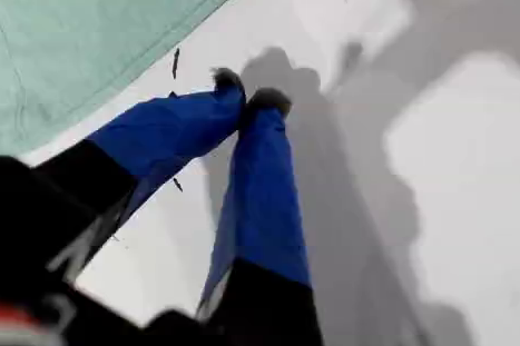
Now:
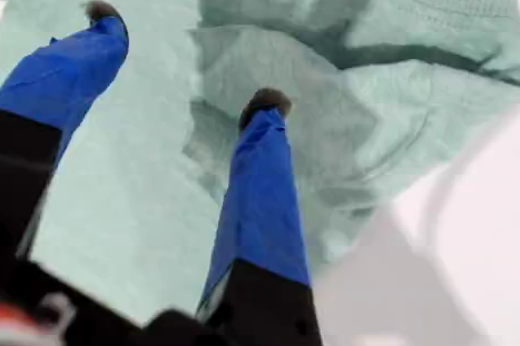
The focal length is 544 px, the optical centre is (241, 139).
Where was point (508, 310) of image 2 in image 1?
out of view
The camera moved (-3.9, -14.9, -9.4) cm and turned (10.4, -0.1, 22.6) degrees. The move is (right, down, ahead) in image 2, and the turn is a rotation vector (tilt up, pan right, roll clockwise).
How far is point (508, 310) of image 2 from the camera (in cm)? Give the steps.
In image 1: out of view, so can't triangulate
Depth by eye ≈ 21.3 cm
